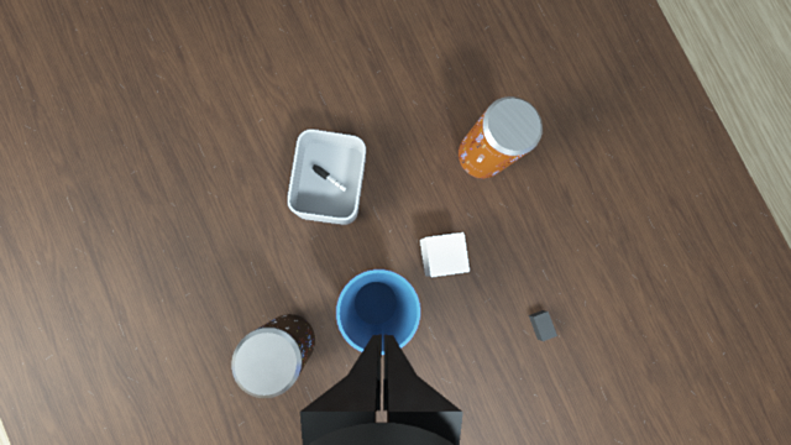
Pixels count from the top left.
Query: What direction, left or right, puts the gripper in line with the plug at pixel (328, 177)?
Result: Left.
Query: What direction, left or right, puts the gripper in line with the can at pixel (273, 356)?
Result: Left.
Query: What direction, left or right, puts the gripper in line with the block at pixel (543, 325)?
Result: Right.
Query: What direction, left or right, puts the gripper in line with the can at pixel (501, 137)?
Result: Right.
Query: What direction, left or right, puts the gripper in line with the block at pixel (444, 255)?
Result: Right.
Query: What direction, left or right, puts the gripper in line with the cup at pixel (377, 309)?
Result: Left.
